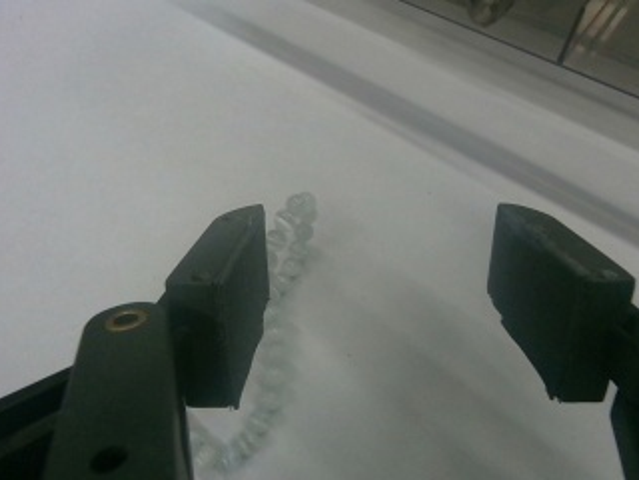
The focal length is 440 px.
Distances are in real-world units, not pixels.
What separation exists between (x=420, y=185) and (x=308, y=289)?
0.173 ft

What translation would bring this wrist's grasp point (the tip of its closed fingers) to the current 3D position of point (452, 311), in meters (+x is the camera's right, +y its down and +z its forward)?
(0.022, 0.014, 0.012)

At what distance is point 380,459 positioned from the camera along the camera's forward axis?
0.107m

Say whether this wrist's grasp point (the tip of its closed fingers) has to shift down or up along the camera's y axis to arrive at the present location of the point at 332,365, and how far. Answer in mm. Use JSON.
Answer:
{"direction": "down", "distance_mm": 28}

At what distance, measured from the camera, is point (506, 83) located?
16.9 centimetres

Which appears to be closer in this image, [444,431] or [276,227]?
[444,431]

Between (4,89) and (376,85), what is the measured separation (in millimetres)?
154

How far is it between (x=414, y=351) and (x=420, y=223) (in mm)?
42

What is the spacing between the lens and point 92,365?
61 millimetres

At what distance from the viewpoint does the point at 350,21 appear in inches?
7.67

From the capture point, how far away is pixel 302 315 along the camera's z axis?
0.416 ft

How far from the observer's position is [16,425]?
0.212 ft

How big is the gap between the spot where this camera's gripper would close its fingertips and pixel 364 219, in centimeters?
3.3

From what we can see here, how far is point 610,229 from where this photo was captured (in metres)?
0.132

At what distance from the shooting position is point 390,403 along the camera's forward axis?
0.113 m

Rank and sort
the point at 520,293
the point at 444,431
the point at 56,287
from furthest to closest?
the point at 56,287, the point at 444,431, the point at 520,293

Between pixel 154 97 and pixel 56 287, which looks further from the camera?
pixel 154 97

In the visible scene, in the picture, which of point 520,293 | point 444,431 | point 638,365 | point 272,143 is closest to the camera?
point 638,365

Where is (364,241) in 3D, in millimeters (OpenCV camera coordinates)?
(15, 0, 138)

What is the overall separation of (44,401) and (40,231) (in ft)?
0.333

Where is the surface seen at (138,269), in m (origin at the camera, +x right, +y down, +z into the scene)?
(-0.056, 0.009, 0.139)

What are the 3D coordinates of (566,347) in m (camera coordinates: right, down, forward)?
(0.043, 0.018, 0.072)

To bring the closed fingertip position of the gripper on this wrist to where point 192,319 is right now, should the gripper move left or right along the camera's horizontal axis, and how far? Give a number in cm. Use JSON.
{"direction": "left", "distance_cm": 3.7}

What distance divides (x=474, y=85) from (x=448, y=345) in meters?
0.107

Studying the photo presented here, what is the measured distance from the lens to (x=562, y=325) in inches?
2.87

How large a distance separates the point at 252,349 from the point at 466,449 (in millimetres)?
62
